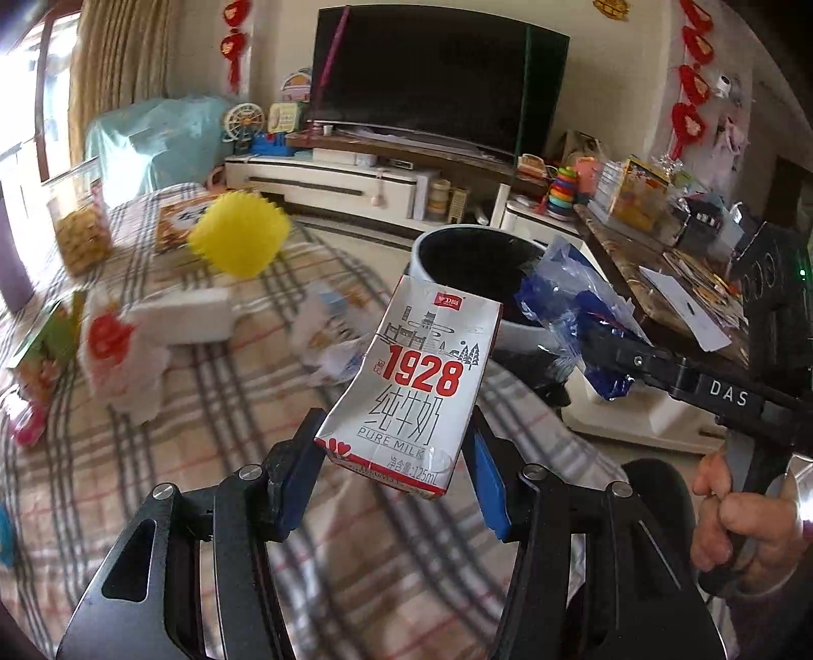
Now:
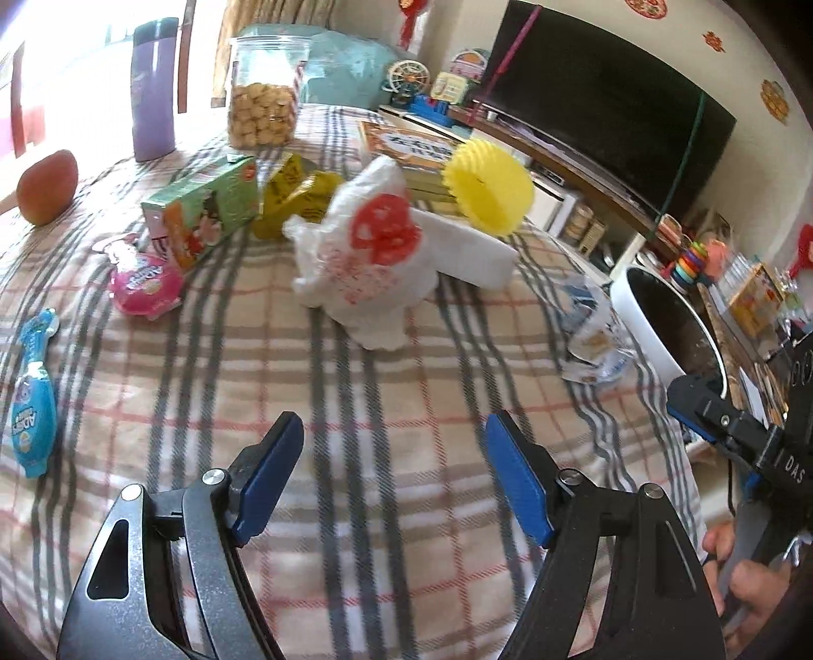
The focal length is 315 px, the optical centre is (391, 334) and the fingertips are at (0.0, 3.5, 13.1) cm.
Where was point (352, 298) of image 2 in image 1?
[116, 393]
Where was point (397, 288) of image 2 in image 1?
[132, 376]
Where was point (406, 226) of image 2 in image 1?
[121, 330]
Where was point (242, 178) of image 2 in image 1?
[59, 320]
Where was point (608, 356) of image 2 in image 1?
[330, 353]
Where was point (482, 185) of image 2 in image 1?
[224, 242]
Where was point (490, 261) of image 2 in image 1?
[207, 320]
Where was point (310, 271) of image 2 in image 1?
[90, 384]
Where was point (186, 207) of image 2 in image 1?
[30, 361]
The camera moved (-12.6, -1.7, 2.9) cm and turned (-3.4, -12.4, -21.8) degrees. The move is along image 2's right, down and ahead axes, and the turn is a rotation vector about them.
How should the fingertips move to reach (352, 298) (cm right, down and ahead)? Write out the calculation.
Same point in image 1: (116, 393)
Lens distortion: too large to triangulate
Depth ≈ 15.0 cm
Right of the camera = (x - centre x) × depth / focal length = (352 - 391) × 15.0 / 315 = -1.9 cm
Down from the camera = (y - centre y) × depth / focal length = (298 - 334) × 15.0 / 315 = -1.7 cm
From the fingertips = (right, down, depth) - fingertips = (-1.9, -1.7, 15.0) - (0.0, 3.5, 13.1) = (-1.9, -5.2, 1.9) cm
Between the fingers? no
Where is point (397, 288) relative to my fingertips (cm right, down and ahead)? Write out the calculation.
Same point in image 1: (132, 376)
Lens distortion: too large to triangulate
Depth ≈ 14.8 cm
Right of the camera = (x - centre x) × depth / focal length = (397 - 391) × 14.8 / 315 = 0.3 cm
Down from the camera = (y - centre y) × depth / focal length = (288 - 334) × 14.8 / 315 = -2.2 cm
From the fingertips = (right, down, depth) - fingertips = (0.3, -2.2, 14.8) - (0.0, 3.5, 13.1) = (0.3, -5.7, 1.7) cm
Between the fingers? no
